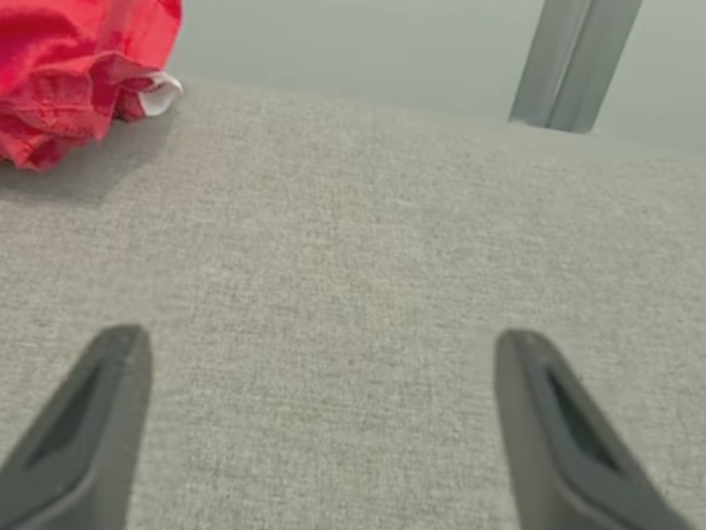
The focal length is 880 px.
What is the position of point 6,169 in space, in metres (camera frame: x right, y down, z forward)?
(-0.129, -0.036, 0.317)

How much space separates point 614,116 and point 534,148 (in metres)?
0.378

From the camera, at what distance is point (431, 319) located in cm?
28.5

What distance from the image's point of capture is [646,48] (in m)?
0.737

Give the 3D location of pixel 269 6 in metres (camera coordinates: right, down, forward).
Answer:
(-0.067, -0.208, 0.708)

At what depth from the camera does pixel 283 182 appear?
13.53 inches

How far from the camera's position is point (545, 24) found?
2.377 feet

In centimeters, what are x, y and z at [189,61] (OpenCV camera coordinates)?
(-13.7, -17.1, 73.0)

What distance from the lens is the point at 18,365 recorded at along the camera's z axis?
237mm

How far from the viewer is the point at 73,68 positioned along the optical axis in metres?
0.279

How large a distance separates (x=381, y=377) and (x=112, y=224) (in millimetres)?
111

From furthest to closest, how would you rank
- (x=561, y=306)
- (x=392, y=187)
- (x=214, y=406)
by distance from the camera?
(x=392, y=187), (x=561, y=306), (x=214, y=406)

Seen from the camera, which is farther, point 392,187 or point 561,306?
point 392,187

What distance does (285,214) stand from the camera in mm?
322

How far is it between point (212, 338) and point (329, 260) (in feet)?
0.200

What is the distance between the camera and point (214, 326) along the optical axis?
0.264m

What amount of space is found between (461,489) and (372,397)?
0.038 m

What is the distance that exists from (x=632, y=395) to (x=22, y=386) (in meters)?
0.181

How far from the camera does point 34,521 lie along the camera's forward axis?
7.4 cm

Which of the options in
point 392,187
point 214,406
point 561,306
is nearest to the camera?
point 214,406

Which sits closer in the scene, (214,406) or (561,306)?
(214,406)

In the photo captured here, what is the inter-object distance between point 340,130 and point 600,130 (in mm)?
440
